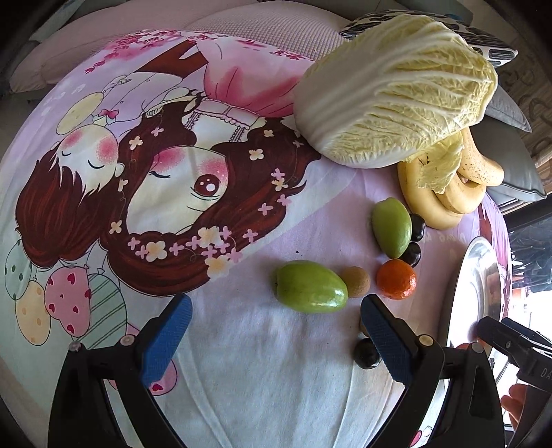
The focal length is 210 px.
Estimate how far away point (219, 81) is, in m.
0.185
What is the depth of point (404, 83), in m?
0.080
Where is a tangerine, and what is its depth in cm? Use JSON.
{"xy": [396, 279], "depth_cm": 15.2}
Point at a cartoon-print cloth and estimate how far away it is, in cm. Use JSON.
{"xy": [241, 362], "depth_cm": 13.3}
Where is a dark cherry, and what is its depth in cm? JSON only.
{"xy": [367, 354], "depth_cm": 14.3}
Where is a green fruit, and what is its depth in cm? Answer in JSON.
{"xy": [311, 291], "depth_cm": 13.1}
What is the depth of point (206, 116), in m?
0.165
